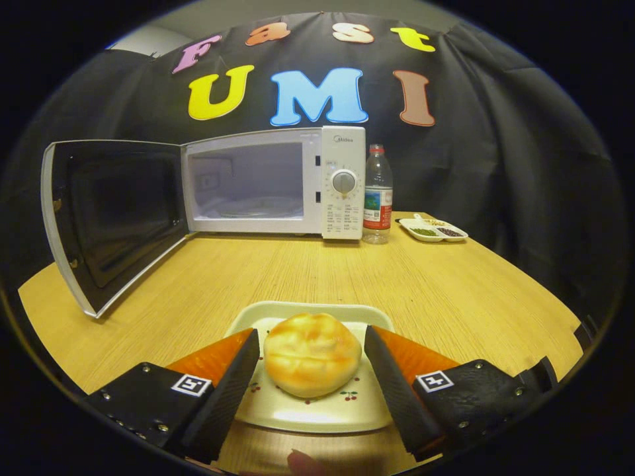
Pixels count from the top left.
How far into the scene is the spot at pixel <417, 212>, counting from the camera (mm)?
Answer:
Close to 725mm.
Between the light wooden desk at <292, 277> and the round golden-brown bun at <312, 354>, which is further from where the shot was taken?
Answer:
That's the light wooden desk.
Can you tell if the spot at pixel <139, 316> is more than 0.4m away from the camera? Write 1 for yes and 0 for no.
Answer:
0
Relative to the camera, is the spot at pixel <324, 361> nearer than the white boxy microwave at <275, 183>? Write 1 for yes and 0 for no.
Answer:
1
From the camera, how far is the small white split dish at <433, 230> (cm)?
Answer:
The depth is 48.4cm.
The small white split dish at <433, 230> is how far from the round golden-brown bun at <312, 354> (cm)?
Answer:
My estimate is 47.9cm.
